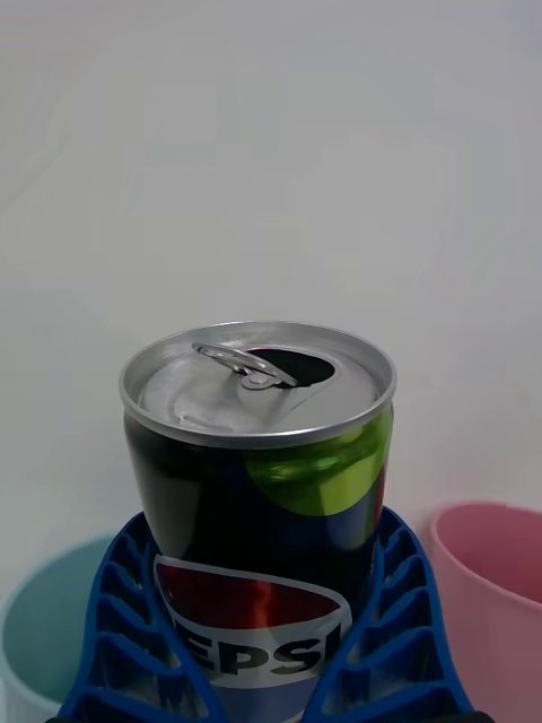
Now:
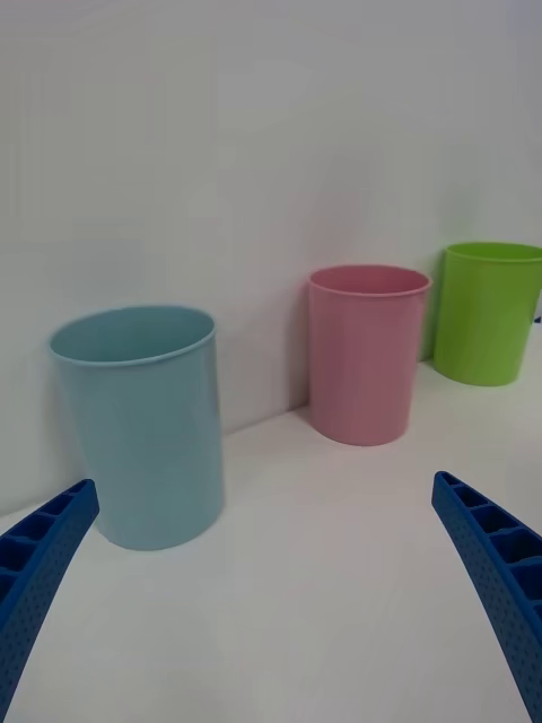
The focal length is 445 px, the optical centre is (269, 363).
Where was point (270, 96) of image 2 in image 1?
[414, 287]
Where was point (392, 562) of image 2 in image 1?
out of view
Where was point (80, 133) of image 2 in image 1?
[150, 316]
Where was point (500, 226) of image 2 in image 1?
out of view
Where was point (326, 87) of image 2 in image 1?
[497, 280]
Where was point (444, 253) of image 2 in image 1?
out of view
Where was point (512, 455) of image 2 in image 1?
out of view
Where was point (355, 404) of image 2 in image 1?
out of view
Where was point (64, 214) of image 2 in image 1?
[107, 409]
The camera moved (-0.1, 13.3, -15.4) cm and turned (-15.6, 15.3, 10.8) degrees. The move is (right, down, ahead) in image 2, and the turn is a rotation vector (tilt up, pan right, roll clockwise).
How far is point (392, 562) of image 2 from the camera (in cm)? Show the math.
Same point in image 1: out of view, so can't triangulate
Estimated depth ≈ 43.7 cm
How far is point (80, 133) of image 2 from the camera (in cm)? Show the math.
Same point in image 1: (150, 316)
Lens distortion: small
Corrected for the turn = (150, 316) rotated by (15.6, -15.3, -10.8) degrees = (-26, 213)
Disparity in x = -26 - 80 = -106 px
Pixels from centre = -26 - 269 = -295 px
Depth = (focal length * move right - pixels from centre * move ahead) / disparity = (445 * (-0.1) - (-295) * (-15.4)) / (-106) = (-44.5 - 4543) / (-106) = -4587.5 / (-106) = 43.3 cm
